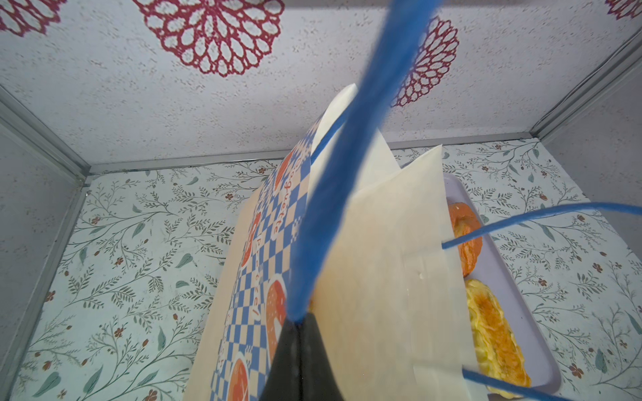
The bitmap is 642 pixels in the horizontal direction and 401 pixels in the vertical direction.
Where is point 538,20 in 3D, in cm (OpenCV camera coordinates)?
(42.8, -30.0, 40.7)

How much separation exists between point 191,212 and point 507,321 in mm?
577

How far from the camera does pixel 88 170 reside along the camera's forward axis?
20.67 inches

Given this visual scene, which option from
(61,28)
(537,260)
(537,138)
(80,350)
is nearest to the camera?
(61,28)

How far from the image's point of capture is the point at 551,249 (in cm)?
45.1

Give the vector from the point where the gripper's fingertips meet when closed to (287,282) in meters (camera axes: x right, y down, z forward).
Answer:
(-0.007, -0.009, 0.028)

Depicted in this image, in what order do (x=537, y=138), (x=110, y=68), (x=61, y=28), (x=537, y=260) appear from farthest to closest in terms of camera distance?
(x=537, y=138) → (x=537, y=260) → (x=110, y=68) → (x=61, y=28)

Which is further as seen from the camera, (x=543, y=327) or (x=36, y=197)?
(x=36, y=197)

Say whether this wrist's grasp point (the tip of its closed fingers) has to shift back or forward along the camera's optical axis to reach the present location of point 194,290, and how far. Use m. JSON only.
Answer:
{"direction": "forward", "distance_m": 0.297}

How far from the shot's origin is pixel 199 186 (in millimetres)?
495

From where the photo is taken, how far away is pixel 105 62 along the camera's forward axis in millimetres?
366

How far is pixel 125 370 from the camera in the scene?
33.4cm

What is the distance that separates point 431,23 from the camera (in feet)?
1.276

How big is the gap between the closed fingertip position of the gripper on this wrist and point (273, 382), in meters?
0.035

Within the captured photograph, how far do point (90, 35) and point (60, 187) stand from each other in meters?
0.337

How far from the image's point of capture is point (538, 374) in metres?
0.346

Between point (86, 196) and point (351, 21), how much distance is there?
610 millimetres

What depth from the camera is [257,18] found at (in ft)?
1.146

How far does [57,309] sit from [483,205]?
830 millimetres

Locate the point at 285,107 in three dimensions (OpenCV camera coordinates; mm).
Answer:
(-35, -185, 485)

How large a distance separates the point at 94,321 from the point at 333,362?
0.407m

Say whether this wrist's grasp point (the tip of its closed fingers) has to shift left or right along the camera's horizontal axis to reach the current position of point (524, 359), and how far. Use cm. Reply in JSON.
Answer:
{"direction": "right", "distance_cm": 32.3}

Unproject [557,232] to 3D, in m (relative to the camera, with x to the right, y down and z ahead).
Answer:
(0.537, 0.065, 0.470)

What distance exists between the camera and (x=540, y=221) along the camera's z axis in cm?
48.1

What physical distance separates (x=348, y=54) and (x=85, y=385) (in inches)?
25.52

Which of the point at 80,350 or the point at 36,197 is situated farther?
the point at 36,197
